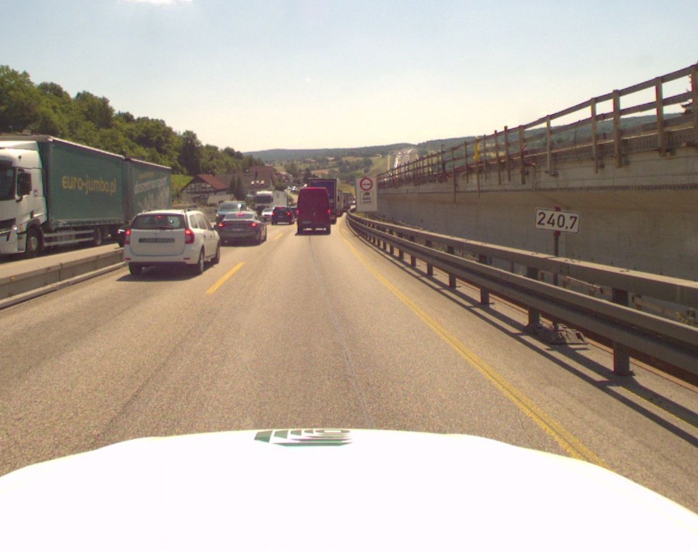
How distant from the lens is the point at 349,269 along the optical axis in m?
14.6

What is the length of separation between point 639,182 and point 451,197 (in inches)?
726

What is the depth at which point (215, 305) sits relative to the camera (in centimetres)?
919

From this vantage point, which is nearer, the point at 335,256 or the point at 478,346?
the point at 478,346

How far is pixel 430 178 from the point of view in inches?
1379

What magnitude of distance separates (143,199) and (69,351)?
81.1 ft

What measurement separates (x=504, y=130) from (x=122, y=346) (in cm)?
1780

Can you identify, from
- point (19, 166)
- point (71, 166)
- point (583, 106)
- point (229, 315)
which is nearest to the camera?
point (229, 315)

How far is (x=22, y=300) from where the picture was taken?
953 cm

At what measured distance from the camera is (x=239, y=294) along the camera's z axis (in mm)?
10408

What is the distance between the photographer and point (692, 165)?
11.9 meters

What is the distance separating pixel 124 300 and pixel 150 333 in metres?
2.77

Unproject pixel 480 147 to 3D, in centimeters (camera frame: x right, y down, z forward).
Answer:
(536, -535, 2473)

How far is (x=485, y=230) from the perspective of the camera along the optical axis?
94.0 ft

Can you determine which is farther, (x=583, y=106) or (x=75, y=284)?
(x=583, y=106)

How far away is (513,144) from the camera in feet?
67.8

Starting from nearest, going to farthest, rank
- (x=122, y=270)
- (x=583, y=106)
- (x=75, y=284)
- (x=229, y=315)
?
(x=229, y=315)
(x=75, y=284)
(x=122, y=270)
(x=583, y=106)

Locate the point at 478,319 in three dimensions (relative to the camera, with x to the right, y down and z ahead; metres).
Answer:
(1.72, 0.56, 8.41)

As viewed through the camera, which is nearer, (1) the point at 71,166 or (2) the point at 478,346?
(2) the point at 478,346

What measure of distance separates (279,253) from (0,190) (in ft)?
32.9

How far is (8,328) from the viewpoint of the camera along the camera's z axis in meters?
7.52

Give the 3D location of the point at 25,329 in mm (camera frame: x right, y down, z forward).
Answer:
(-4270, 695, 7424)

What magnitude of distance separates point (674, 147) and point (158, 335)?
10.9m
